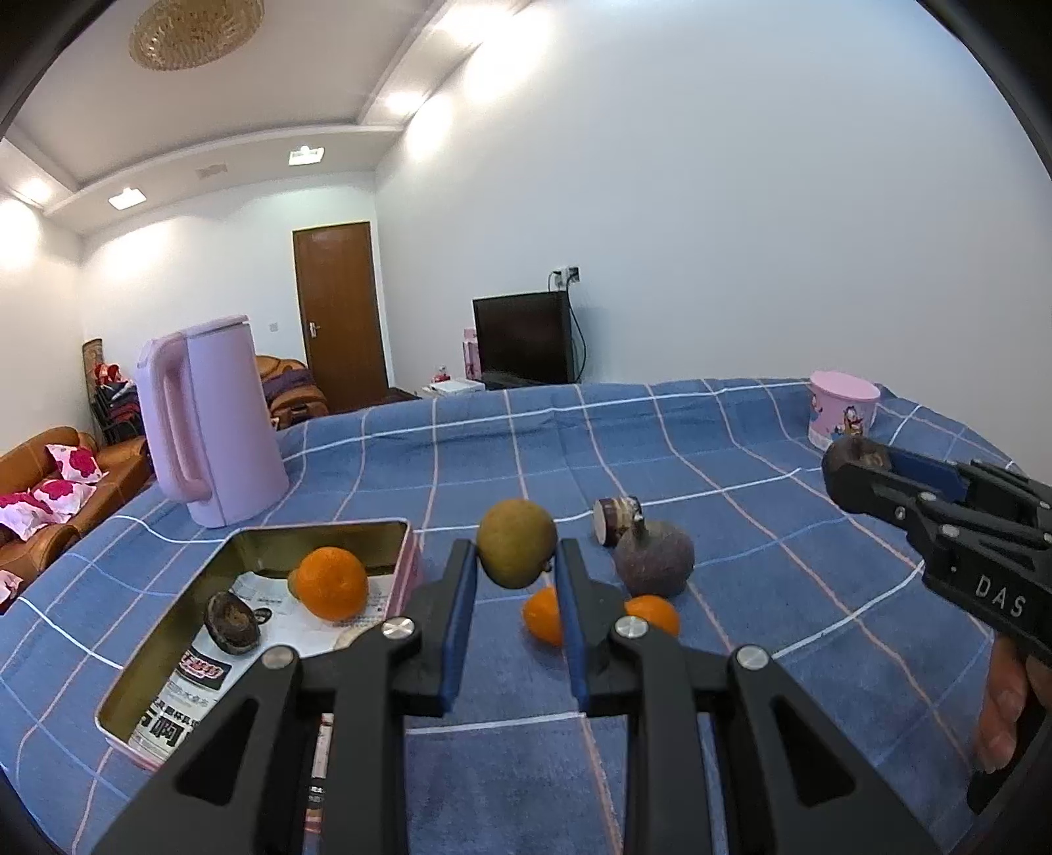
[request] Which way must the pink tin near [841, 399] move to reach the lilac kettle, left or right?
[reply] Left.
[request] If the robot picked up the pink tin near [841, 399] and carried it over to the green-brown round fruit near [517, 535], would it move up or down in the image?
[reply] Down.
[request] Is the green-brown round fruit near [517, 535] thinner than 0.04 m in width? Answer yes or no.
[reply] Yes.
[request] Getting the pink tin near [841, 399] to the green-brown round fruit near [517, 535] means moving it which way on screen, right or left?
[reply] Left.
[request] The green-brown round fruit near [517, 535] doesn't move, so does the lilac kettle have to travel farther from the camera or closer to the camera to get to it?
[reply] Closer.
[request] The green-brown round fruit near [517, 535] is the target. Does the pink tin near [841, 399] need to go farther from the camera or closer to it to reach it? Answer with one word.
[reply] Closer.
